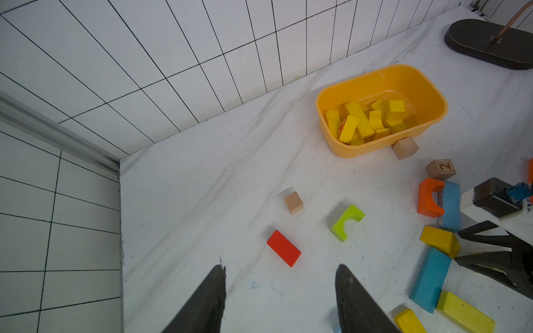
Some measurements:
If a sheet were pulled sideways across the picture so it covered the light-blue cube at (424, 294) before the red block at (280, 244), which side would it come from, right or left? Return JSON.
Answer:
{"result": "right"}
In a horizontally flipped copy of this photo, which side would the light-blue cube at (424, 294) be on compared with the red block at (280, 244), right or left? Return JSON.
Answer:
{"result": "left"}
If I widen the canvas only on the side where the small yellow wooden block at (469, 317) lies relative to the gripper, do I extend the right or left edge? Return JSON.
Answer:
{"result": "right"}
If the right side of the image is trimmed away right up to the gripper, is the small yellow wooden block at (469, 317) removed? Return JSON.
Answer:
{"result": "yes"}
